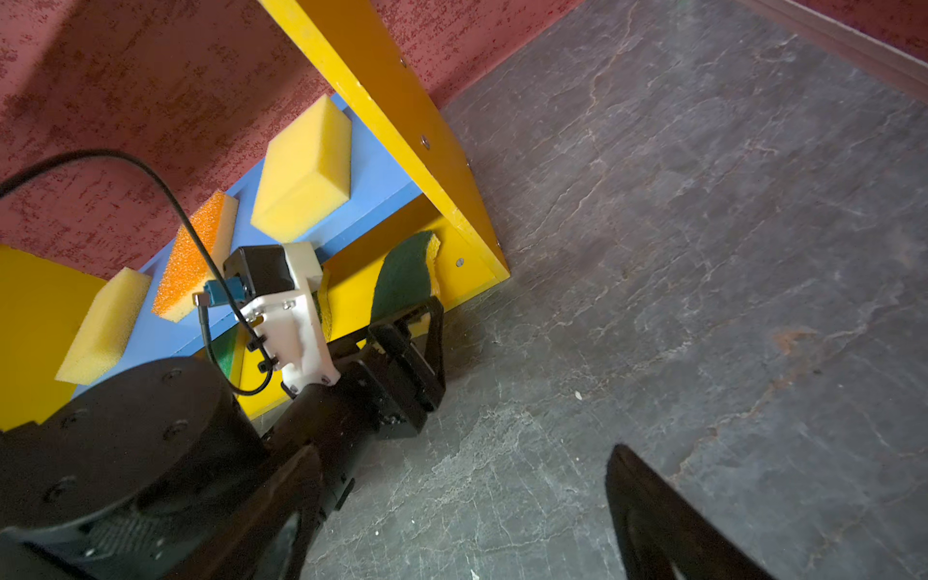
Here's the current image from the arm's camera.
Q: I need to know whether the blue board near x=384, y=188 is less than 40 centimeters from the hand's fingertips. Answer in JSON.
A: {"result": true}
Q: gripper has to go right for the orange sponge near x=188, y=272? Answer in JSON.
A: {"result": false}
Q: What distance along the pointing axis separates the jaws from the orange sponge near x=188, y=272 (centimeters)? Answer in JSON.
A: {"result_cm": 19.8}
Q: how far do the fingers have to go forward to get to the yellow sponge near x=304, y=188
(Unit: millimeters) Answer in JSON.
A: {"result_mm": 165}
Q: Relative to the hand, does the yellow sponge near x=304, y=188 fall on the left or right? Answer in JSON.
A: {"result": "left"}
